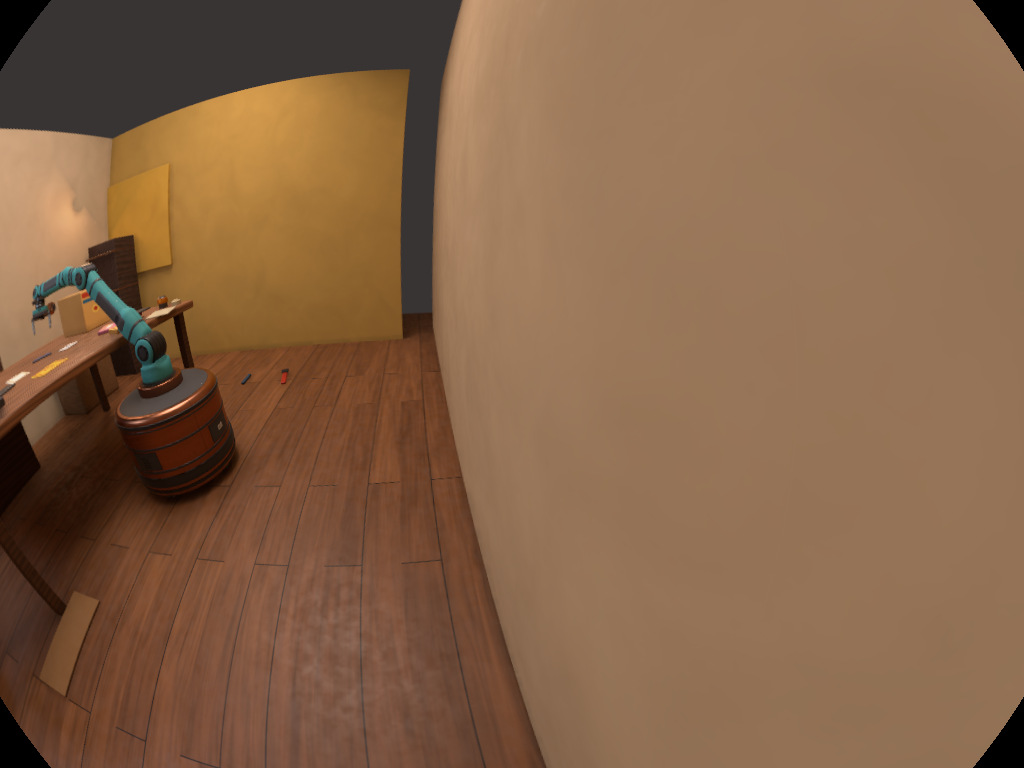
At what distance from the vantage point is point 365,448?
167.2 centimetres

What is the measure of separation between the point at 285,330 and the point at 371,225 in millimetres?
1248

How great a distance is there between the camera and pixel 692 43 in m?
0.133

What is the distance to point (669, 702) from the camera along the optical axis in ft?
0.620

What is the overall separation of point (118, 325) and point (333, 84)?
2550 mm

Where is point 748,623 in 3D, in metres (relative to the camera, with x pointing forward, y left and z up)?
(0.139, -0.131, -0.133)

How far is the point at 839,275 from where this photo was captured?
0.323 ft

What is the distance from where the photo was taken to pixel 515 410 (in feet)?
1.983

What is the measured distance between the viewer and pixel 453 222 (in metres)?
1.426

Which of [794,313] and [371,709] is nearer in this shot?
[794,313]

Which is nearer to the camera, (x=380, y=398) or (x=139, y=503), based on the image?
(x=139, y=503)

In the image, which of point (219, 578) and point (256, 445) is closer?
point (219, 578)

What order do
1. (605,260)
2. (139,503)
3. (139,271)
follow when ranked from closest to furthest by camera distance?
(605,260), (139,503), (139,271)

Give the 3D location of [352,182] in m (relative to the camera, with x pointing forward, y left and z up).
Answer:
(2.508, 1.339, 1.692)

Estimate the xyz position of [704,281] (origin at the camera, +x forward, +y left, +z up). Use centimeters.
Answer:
(18.0, -11.0, 5.8)

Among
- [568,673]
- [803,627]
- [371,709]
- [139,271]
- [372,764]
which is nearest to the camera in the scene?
[803,627]

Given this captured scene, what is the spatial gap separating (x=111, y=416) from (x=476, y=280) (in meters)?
3.069

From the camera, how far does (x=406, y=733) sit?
1.854ft

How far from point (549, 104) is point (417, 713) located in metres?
1.247

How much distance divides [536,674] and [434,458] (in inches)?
46.88

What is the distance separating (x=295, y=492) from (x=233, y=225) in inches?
103.16

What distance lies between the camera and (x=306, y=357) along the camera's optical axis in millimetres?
2712

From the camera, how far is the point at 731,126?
13.3 cm
